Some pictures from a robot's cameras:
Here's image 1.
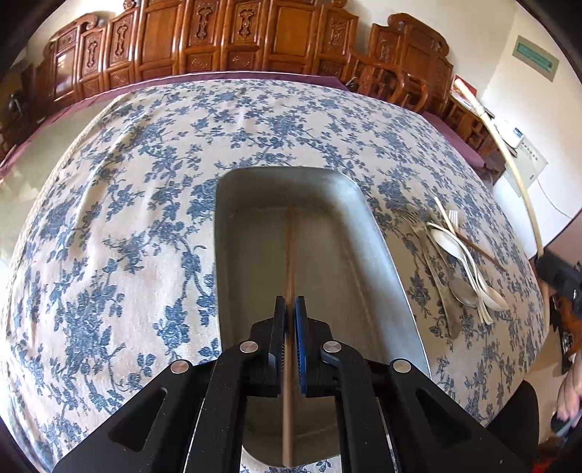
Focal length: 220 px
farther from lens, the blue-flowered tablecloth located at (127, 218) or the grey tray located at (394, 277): the blue-flowered tablecloth
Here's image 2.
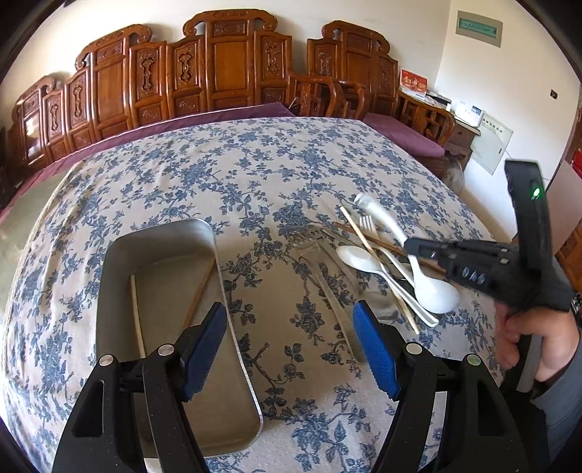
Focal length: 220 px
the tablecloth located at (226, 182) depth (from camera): 343 millimetres
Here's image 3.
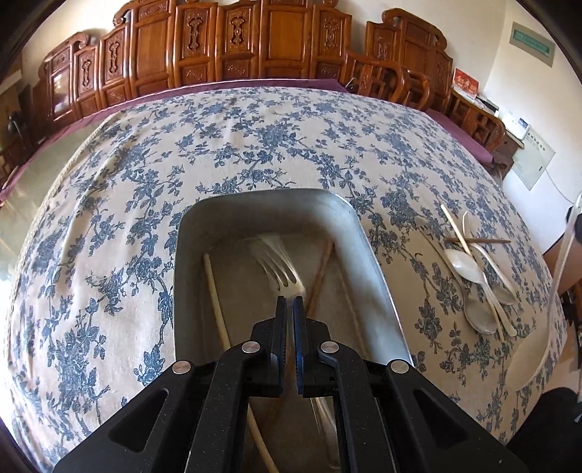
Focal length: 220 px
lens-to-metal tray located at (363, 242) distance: 149 millimetres
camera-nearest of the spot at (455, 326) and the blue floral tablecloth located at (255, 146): the spot at (455, 326)
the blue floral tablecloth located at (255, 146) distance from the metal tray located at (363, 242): 219 millimetres
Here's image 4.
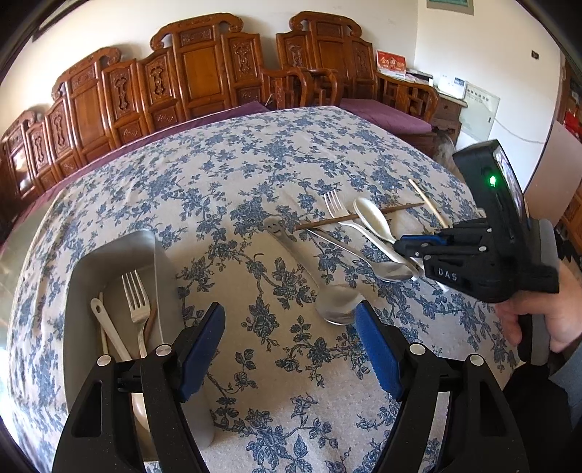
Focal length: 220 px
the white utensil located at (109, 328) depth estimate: 167 millimetres
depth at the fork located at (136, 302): 189 millimetres
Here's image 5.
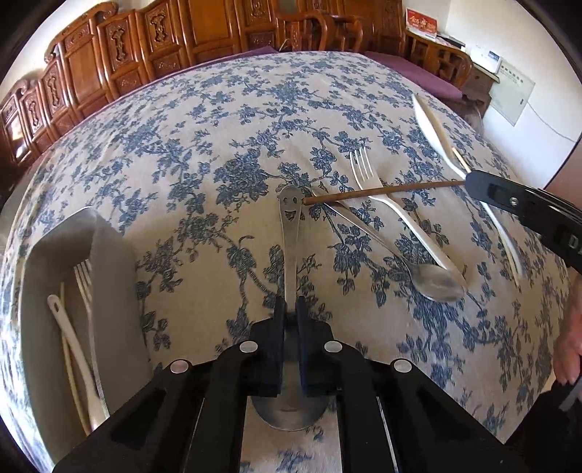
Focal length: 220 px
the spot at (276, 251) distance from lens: 155 millimetres
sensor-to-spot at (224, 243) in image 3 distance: 187 millimetres
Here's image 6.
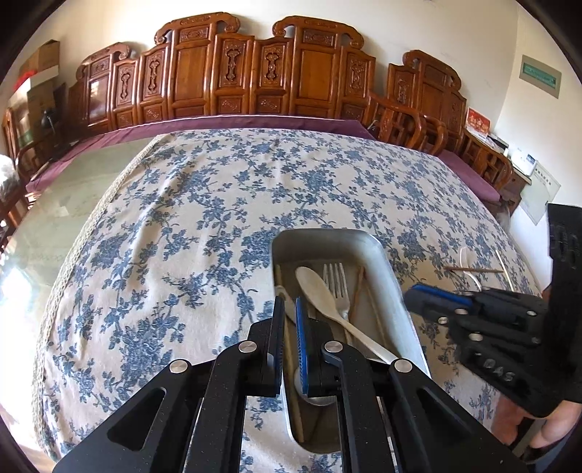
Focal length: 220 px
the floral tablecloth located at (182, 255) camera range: 262 millimetres
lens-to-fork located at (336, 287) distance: 245 millimetres
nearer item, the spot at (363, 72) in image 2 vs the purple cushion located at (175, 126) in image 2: the purple cushion located at (175, 126) in image 2
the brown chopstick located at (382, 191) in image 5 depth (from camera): 177 millimetres
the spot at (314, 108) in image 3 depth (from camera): 399 millimetres
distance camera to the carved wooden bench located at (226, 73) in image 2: 901 millimetres
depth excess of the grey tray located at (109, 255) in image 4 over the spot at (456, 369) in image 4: 127 millimetres
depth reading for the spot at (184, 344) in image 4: 80 millimetres
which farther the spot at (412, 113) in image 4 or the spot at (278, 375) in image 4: the spot at (412, 113) in image 4
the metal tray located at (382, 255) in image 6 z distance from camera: 229 millimetres
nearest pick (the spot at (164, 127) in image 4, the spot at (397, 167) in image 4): the spot at (397, 167) in image 4
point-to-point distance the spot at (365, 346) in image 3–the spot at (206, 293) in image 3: 128 millimetres
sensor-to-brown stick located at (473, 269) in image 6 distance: 299 millimetres
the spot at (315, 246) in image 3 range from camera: 197 millimetres
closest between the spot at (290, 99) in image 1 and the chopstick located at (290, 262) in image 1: the chopstick located at (290, 262) in image 1
